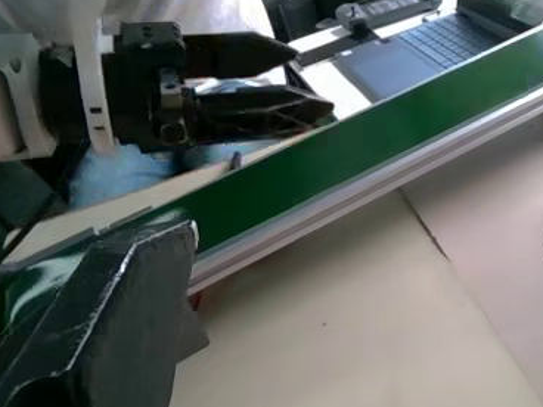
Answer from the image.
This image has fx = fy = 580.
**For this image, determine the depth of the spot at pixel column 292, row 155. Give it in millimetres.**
469 millimetres

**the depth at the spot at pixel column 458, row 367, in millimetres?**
350 millimetres

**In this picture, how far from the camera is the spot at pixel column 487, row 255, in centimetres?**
41.6 centimetres

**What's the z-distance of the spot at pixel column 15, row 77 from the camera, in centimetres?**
29.4 centimetres

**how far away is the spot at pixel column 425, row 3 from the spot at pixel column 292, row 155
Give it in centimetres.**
68.6 centimetres

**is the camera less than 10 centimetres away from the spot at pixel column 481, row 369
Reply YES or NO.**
NO

